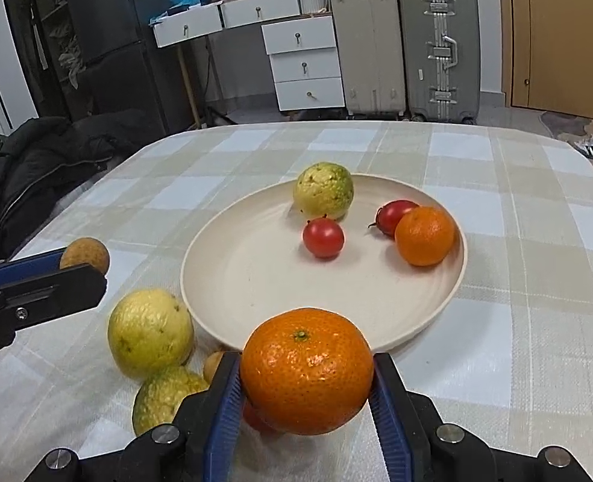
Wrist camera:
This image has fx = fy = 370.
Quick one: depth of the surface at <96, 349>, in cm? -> 23.9 centimeters
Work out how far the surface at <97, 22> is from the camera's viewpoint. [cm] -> 171.9 centimeters
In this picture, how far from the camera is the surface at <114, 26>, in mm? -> 1715 millimeters
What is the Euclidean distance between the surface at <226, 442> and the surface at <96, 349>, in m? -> 0.206 meters
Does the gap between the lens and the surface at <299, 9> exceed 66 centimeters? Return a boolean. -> true
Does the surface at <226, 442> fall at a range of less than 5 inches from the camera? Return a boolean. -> true
